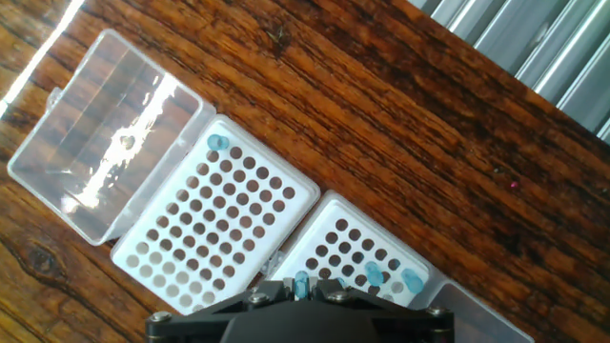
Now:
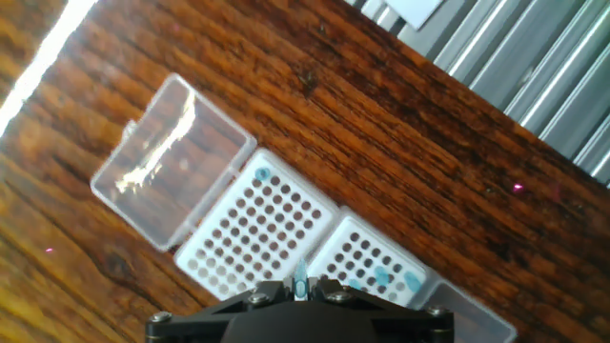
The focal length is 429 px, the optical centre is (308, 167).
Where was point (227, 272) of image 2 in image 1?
[176, 270]
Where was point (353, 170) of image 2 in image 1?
[333, 146]
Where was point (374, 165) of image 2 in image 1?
[359, 140]
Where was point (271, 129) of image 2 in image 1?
[233, 96]
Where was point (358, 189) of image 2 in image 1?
[340, 169]
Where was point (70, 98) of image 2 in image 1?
out of view
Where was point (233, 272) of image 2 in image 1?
[185, 270]
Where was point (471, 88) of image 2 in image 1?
[476, 46]
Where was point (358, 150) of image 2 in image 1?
[340, 121]
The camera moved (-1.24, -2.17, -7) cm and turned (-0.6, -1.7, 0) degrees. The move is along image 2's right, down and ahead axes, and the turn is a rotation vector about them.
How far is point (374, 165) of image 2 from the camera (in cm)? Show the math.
Match in image 1: (359, 140)
Lens distortion: small
With the camera's turn undone = (359, 140) rotated by (0.6, 1.7, 0) degrees = (372, 135)
Disparity in y = 135 − 165 = -30 px
Pixels from centre = 135 − 167 = -32 px
Depth = (focal length × move down − pixels from centre × move ahead) / disparity = (429 × (-2.17) − (-32) × (-7)) / (-30) = (-930.93 − 224) / (-30) = -1154.93 / (-30) = 38.5 cm
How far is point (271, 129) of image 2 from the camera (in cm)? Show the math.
Match in image 1: (233, 96)
Lens distortion: small
With the camera's turn undone = (233, 96) rotated by (0.6, 1.7, 0) degrees = (246, 92)
Disparity in y = 92 − 129 = -37 px
Pixels from centre = 92 − 167 = -75 px
Depth = (focal length × move down − pixels from centre × move ahead) / disparity = (429 × (-2.17) − (-75) × (-7)) / (-37) = (-930.93 − 525) / (-37) = -1455.93 / (-37) = 39.3 cm
